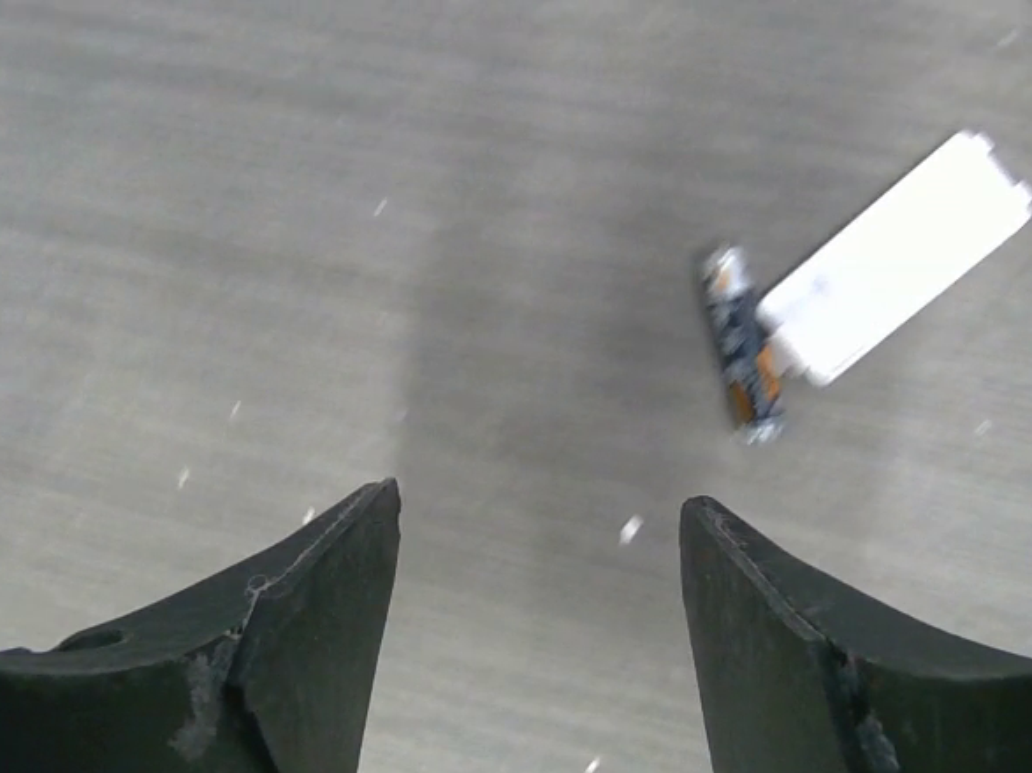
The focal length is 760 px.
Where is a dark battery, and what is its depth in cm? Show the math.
Pixel: (735, 343)
Endpoints: (715, 246), (767, 441)
Span in the image = √((767 − 715)² + (441 − 246)²) = 202 px
Physical span ≈ 4.6 cm
Depth = focal length × physical span ÷ span in the image = 760 × 4.6 ÷ 202 = 17.3 cm
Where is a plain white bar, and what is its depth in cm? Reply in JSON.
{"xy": [893, 255], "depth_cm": 16.5}
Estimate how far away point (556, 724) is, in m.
0.19
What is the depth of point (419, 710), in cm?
19.5
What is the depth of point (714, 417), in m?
0.18
